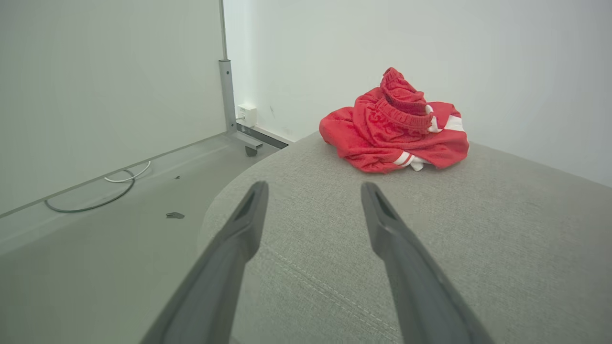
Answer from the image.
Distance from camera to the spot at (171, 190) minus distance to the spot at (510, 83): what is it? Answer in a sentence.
My estimate is 303 mm.

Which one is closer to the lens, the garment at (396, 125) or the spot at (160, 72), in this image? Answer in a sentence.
The garment at (396, 125) sits closer.

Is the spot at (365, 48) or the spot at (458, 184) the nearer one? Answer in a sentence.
The spot at (458, 184) is nearer.

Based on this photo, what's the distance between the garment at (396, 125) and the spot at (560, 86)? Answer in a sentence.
My estimate is 520 mm.

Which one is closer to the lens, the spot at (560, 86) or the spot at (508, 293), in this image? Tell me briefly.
Going with the spot at (508, 293).

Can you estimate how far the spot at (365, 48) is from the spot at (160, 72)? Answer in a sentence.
That's roughly 662 mm.

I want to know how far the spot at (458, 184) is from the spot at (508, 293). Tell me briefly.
approx 157 mm

